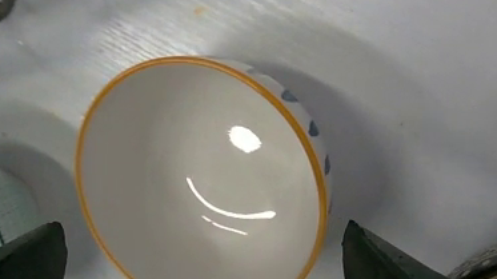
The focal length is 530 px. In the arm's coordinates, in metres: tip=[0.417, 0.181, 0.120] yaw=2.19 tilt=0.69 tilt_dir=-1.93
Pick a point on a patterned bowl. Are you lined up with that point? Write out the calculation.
Patterned bowl: at (204, 162)
Spot straight below the gripper: (307, 145)
Error right in the picture ~ -0.052 m
Error up in the picture ~ -0.014 m
Picture right, in the arm's axes = (cos(yaw), sin(yaw)) = (cos(2.19), sin(2.19)) = (-0.580, 0.814)
Picture up, in the arm's axes = (-sin(yaw), cos(yaw)) = (-0.814, -0.580)
Move = error right * picture right + error up * picture up = -0.052 * (-0.580, 0.814) + (-0.014) * (-0.814, -0.580) = (0.042, -0.034) m
New position = tip + move = (0.417, 0.181) + (0.042, -0.034) = (0.459, 0.147) m
Length of the move = sqrt(0.042**2 + (-0.034)**2) = 0.054 m
Lined up (within 0.02 m)? 0.054 >= 0.02, so no
